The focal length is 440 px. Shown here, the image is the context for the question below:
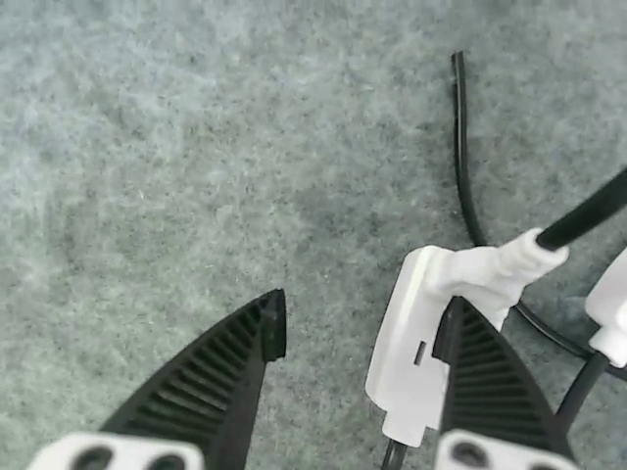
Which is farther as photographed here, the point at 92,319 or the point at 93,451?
the point at 92,319

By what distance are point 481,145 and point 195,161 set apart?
0.09m

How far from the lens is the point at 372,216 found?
14.7 cm

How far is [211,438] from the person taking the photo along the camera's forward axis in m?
0.08

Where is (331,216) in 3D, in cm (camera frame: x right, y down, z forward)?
(0.3, -0.6, 14.7)

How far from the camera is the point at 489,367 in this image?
9.7 centimetres

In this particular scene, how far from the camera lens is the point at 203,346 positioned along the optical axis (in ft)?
0.33

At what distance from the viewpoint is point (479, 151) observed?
146 millimetres

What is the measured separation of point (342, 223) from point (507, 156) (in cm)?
5.9

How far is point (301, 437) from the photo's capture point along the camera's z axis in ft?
0.50

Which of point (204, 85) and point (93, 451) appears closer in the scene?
point (93, 451)

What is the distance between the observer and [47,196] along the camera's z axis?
0.15m

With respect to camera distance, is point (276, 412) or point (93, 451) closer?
point (93, 451)

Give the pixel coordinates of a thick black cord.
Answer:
[588,216]

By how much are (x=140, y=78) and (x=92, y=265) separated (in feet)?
0.21

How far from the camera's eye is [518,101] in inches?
5.71

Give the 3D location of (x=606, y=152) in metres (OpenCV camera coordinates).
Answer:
(0.094, -0.027, 0.146)
